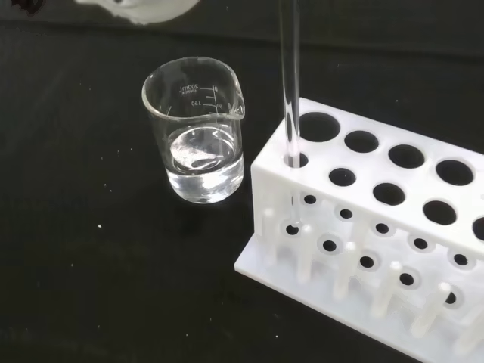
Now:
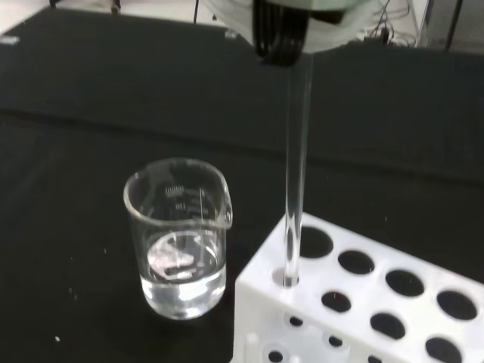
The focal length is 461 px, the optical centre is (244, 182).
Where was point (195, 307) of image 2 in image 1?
[218, 193]
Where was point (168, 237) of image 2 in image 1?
[187, 132]
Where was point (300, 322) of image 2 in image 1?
[314, 200]
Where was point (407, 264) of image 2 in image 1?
[409, 140]
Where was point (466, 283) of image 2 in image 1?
[464, 153]
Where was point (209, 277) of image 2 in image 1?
[228, 166]
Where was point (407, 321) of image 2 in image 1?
[407, 189]
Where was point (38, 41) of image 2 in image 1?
out of view
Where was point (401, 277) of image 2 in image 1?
[403, 152]
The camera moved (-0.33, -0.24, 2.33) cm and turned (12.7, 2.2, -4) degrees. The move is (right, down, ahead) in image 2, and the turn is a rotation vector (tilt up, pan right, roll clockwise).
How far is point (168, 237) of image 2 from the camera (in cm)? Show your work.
Same point in image 1: (187, 132)
Lens distortion: small
Corrected for the turn = (187, 132) rotated by (-12.7, -2.2, 4) degrees = (169, 230)
Disparity in y = 230 - 237 = -7 px, too small to triangulate
Depth ≈ 30.0 cm
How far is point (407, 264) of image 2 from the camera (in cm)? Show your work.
Same point in image 1: (409, 140)
Lens distortion: small
Corrected for the turn = (409, 140) rotated by (-12.7, -2.2, 4) degrees = (389, 253)
Disparity in x = 389 - 407 = -18 px
Pixels from centre = 389 - 244 = 145 px
Depth = (focal length · move right - pixels from centre · move ahead) / disparity = (461 · (-0.33) - 145 · 2.33) / (-18) = (-152.13 - 337.85) / (-18) = -489.98 / (-18) = 27.2 cm
